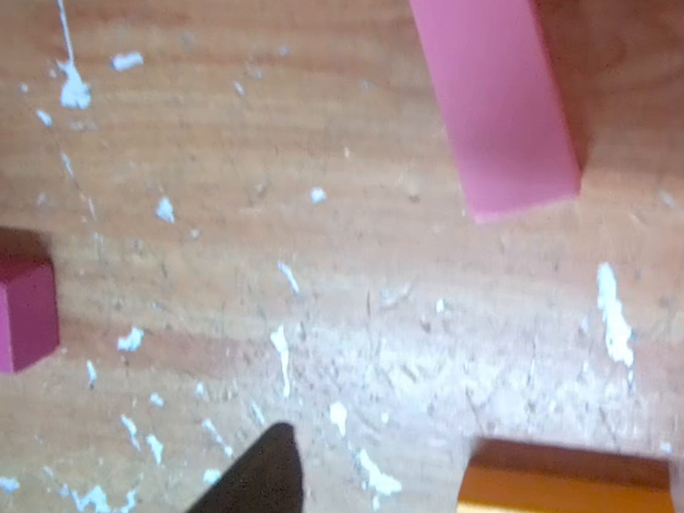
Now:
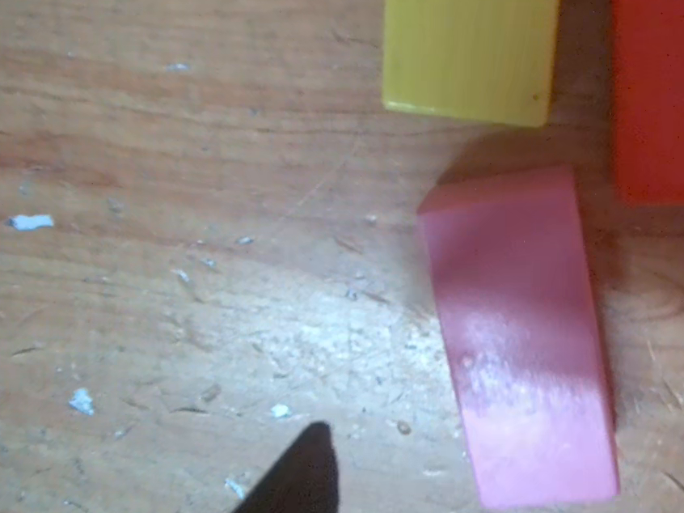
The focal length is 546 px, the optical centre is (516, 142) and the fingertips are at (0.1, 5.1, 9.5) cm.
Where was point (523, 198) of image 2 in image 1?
out of view
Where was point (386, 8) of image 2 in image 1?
out of view
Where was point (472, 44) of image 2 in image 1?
out of view
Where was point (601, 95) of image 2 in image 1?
out of view
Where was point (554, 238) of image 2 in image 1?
out of view
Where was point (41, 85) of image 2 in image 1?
out of view
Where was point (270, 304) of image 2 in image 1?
[304, 103]
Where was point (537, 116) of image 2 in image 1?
out of view
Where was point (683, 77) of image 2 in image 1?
out of view
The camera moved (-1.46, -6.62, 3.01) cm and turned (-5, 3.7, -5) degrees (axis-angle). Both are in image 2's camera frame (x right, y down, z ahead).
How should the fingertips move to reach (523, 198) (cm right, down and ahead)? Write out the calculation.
In image 1: out of view, so can't triangulate
Depth ~ 10.1 cm
Right of the camera = (x - centre x) * depth / focal length = (523 - 516) * 10.1 / 546 = 0.1 cm
Down from the camera = (y - centre y) * depth / focal length = (198 - 142) * 10.1 / 546 = 1.0 cm
From the fingertips = (right, down, depth) - fingertips = (0.1, 1.0, 10.1) - (0.1, 5.1, 9.5) = (0.0, -4.1, 0.6) cm
Between the fingers? no
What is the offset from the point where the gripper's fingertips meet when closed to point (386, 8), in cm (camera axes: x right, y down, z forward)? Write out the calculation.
In image 1: out of view, so can't triangulate
Depth ~ 9.6 cm
Right of the camera = (x - centre x) * depth / focal length = (386 - 516) * 9.6 / 546 = -2.3 cm
Down from the camera = (y - centre y) * depth / focal length = (8 - 142) * 9.6 / 546 = -2.4 cm
From the fingertips = (right, down, depth) - fingertips = (-2.3, -2.4, 9.6) - (0.1, 5.1, 9.5) = (-2.4, -7.5, 0.1) cm
Between the fingers? no
